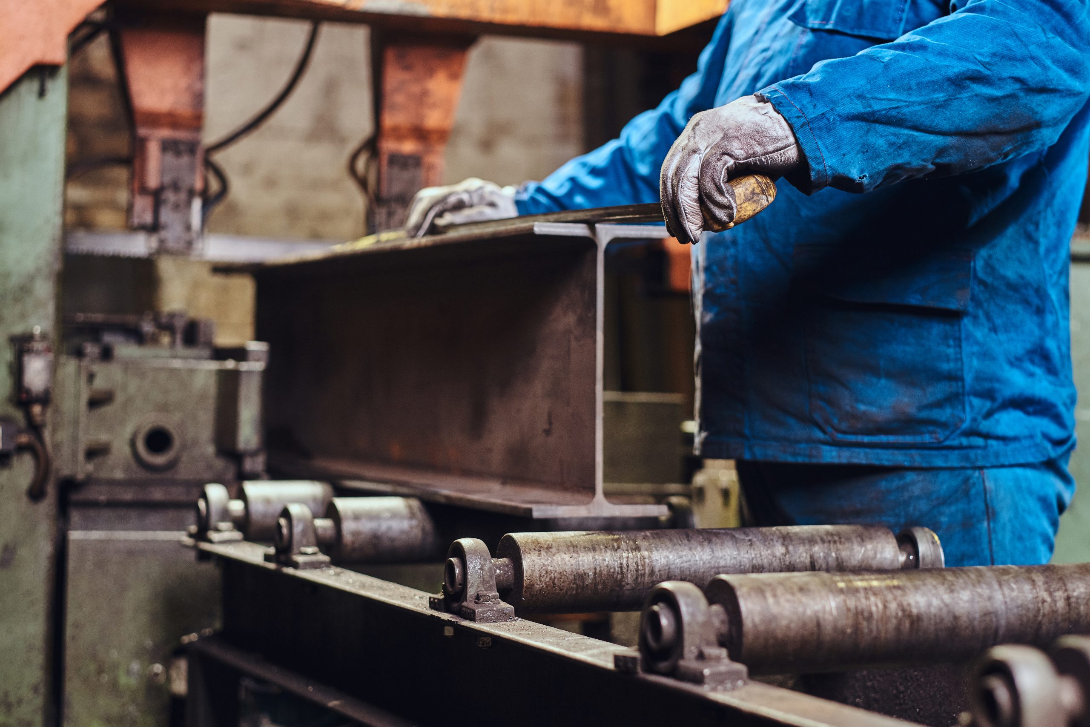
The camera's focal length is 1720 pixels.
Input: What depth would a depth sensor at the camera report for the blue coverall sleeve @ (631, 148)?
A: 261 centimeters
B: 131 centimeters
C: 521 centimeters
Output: A
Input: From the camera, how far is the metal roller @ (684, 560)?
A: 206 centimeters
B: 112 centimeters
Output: A
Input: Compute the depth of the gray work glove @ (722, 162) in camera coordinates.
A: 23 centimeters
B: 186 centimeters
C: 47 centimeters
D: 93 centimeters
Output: B
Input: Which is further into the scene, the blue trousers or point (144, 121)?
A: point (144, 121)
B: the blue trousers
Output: A
